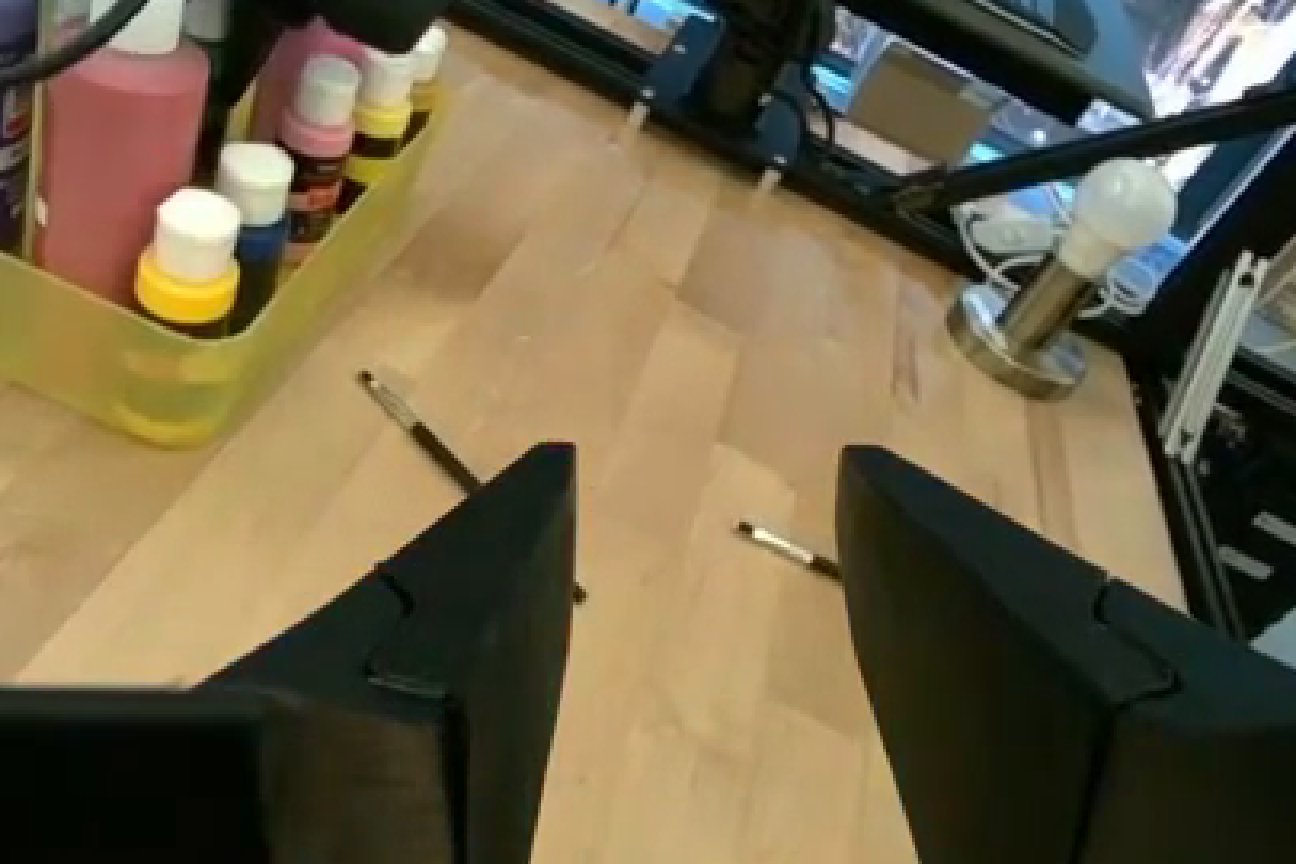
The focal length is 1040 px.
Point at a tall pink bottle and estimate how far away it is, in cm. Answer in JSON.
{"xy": [126, 104], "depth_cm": 33.6}
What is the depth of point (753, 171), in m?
0.770
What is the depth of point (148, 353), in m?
0.357
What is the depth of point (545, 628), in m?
0.085
